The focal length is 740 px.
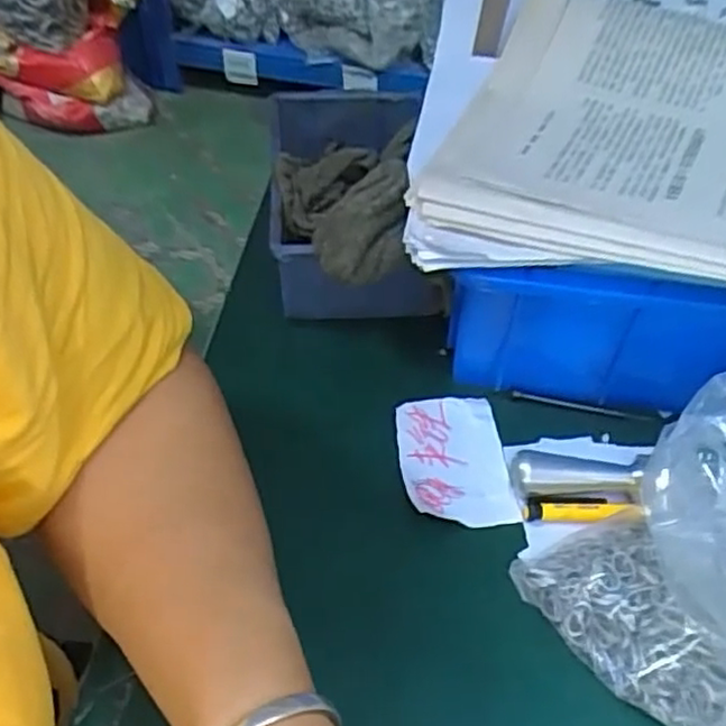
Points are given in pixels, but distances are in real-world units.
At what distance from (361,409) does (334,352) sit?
48 mm

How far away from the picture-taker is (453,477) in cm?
35.9

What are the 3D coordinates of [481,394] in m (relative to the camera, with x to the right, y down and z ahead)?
(0.064, 0.021, 0.394)

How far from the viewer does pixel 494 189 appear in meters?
0.34

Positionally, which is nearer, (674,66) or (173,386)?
(173,386)

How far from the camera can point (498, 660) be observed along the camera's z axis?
0.971 feet

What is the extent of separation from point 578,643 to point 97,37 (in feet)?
7.50

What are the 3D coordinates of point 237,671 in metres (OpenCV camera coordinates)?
(-0.039, 0.098, 0.218)

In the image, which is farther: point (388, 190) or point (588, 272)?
point (388, 190)

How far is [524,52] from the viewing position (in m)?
0.42

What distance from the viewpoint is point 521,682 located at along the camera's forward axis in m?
0.29

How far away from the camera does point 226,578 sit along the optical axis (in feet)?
0.81

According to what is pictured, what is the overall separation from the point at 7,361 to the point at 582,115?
29.5cm

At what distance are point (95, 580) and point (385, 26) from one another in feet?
6.25

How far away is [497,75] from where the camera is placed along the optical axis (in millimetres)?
419

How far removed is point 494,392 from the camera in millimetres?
395

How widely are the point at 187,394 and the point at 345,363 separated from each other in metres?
0.13

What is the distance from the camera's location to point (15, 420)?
8.48 inches

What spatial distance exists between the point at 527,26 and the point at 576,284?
0.18m

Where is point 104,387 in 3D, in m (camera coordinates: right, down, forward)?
(-0.087, 0.012, 0.259)
